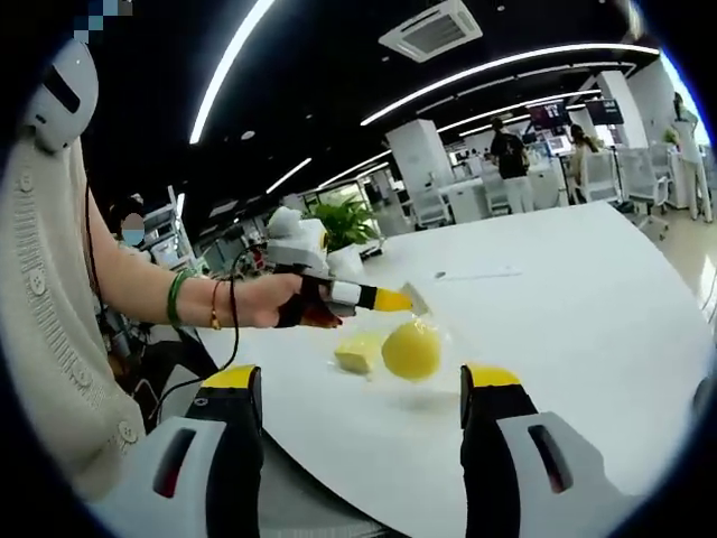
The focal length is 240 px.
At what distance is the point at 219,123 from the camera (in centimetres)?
237.3

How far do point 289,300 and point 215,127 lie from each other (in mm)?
3455

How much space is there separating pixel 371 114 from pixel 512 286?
452.8 cm

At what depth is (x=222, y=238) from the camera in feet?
18.38

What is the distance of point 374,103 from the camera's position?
140.82 inches

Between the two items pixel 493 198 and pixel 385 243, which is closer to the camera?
pixel 385 243

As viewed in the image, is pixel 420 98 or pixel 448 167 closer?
pixel 420 98

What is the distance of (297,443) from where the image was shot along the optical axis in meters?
0.28

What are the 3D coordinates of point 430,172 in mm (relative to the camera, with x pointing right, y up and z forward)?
(1723, 2279, 5298)

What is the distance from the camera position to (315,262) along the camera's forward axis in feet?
0.91

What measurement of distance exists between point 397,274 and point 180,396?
29.29 inches

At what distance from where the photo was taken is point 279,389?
43.6 centimetres

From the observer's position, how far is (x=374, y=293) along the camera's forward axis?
0.872 ft

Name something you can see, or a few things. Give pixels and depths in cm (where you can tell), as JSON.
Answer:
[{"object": "white counter", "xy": [583, 314]}, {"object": "bagged yellow silicone blocks", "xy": [410, 350], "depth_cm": 27.1}]

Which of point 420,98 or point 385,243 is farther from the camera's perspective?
point 420,98

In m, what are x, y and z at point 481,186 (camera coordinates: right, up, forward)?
(1.705, 1.110, 2.900)

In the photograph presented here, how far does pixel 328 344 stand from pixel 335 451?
30.7cm

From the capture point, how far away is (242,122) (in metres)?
2.65
